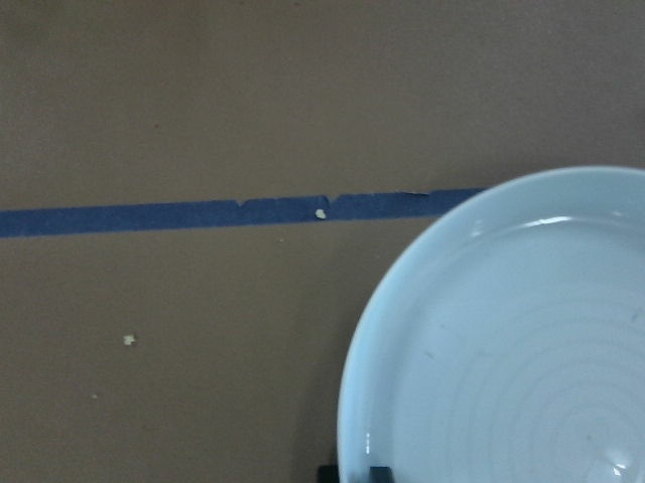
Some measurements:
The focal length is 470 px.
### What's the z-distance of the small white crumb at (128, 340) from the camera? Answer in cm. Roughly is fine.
Close to 16 centimeters.

